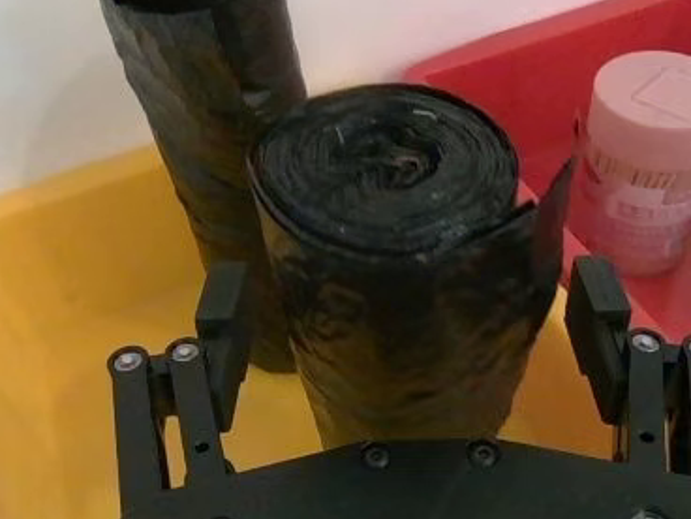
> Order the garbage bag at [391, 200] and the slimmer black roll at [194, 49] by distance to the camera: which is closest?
The garbage bag is in front.
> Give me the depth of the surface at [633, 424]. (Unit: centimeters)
The camera is 13.7 cm from the surface at [633, 424].
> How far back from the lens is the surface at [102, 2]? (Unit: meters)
It's roughly 0.192 m from the lens.
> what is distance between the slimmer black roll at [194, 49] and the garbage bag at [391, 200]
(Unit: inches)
The distance is about 3.4 in.
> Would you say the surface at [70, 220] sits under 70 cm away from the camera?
yes
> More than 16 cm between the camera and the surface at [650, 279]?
yes
